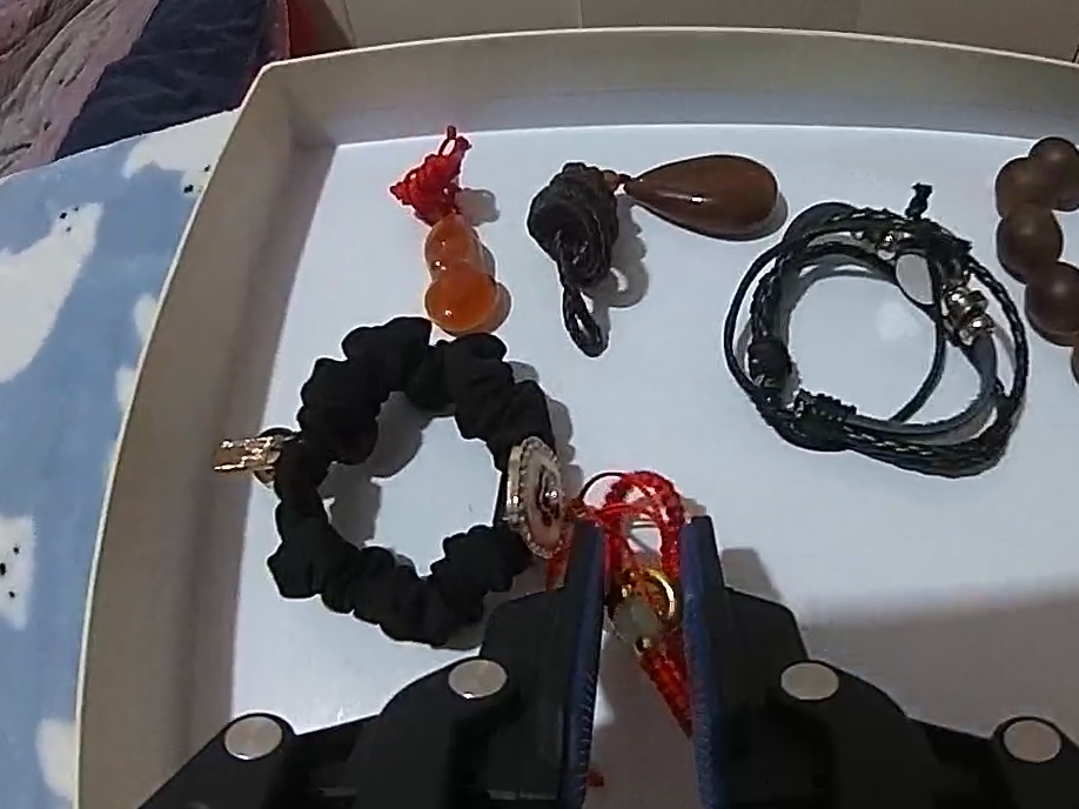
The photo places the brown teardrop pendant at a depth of seven inches.
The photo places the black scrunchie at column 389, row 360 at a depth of six inches.
